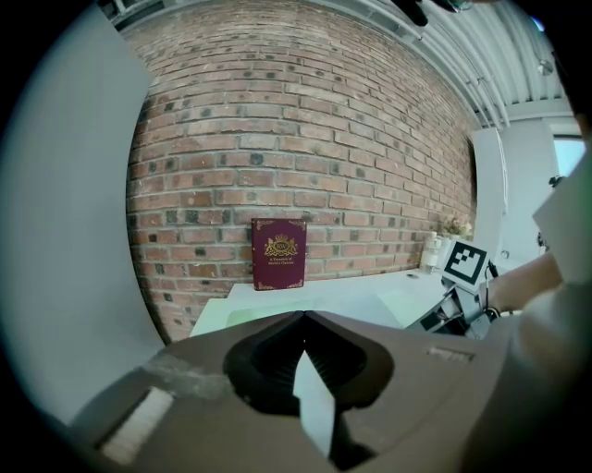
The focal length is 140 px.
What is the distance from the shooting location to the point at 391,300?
1.188 feet

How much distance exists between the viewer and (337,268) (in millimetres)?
512

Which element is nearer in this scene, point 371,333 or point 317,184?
point 371,333

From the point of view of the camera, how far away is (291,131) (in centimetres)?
38.2

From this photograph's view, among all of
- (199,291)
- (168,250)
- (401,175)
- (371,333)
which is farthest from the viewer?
(401,175)

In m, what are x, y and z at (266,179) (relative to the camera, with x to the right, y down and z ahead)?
(-0.096, -0.182, 0.402)

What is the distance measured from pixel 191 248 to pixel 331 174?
0.523 meters

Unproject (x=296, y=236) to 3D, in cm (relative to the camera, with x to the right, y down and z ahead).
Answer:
(-0.5, -0.8, 40.6)

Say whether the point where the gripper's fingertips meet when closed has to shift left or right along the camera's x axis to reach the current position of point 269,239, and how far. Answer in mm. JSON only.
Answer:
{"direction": "left", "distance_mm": 89}

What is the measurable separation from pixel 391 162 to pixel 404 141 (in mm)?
161

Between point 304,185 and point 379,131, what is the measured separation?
411mm

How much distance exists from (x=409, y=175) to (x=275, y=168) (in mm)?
592

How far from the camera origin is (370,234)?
514 millimetres

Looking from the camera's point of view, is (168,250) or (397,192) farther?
(397,192)

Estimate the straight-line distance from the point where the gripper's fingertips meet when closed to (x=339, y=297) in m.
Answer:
0.327

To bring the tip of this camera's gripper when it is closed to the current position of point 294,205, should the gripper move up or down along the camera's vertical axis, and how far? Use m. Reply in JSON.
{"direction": "up", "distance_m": 0.160}

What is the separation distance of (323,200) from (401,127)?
1.841ft

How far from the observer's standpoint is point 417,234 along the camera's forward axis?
1.907ft

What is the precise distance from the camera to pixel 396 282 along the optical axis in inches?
18.64

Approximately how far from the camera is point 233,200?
0.393 metres

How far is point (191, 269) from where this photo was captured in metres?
0.401

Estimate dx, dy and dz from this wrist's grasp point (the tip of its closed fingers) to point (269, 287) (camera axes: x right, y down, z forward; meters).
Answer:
(-0.096, 0.098, 0.303)

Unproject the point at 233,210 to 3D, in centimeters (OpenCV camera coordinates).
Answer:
(-19.8, -8.8, 40.0)

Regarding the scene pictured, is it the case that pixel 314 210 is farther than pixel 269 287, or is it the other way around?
pixel 314 210

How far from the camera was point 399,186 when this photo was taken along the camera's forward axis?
19.83 inches

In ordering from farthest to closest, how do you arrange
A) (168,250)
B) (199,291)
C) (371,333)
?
(199,291) → (168,250) → (371,333)

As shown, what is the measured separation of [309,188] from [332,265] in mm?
286
